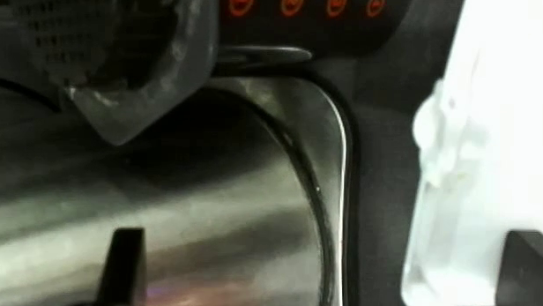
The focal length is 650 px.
Checking: how far is the steel kettle at column 18, row 243 from my camera right now?
Approx. 21.3 centimetres.

how far behind the spot at pixel column 146, row 16, depth-wise, is the spot at pixel column 321, row 281?
Approx. 11.1 centimetres.

Looking at this photo, what's the depth of the spot at pixel column 417, row 262?
Approx. 16.6 centimetres.

